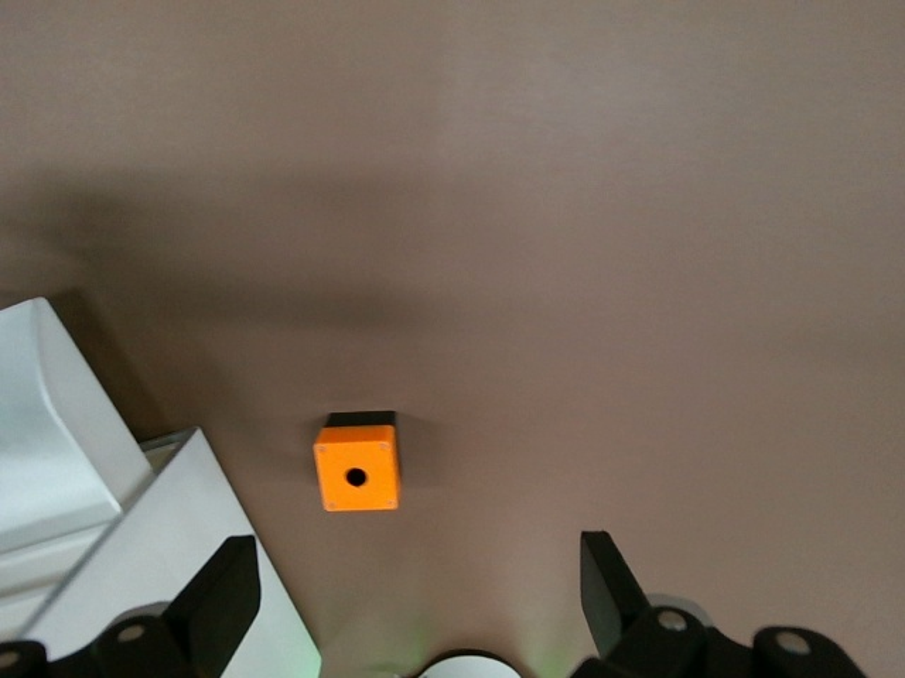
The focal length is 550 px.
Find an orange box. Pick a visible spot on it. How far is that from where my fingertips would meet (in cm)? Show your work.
Where the fingertips would meet: pixel (419, 540), depth ≈ 16.4 cm
Orange box: pixel (357, 458), depth ≈ 52.1 cm
Ahead = object depth − fingertip depth = 52.1 − 16.4 = 35.7 cm
Right of the fingertips ≈ -8.3 cm
Down from the fingertips ≈ 5.2 cm
Distance = √(ahead² + right² + down²) = √(35.7² + (-8.3)² + 5.2²) = 37.0 cm
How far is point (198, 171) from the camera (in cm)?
48.9
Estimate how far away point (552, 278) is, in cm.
52.0
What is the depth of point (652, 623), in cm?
10.5
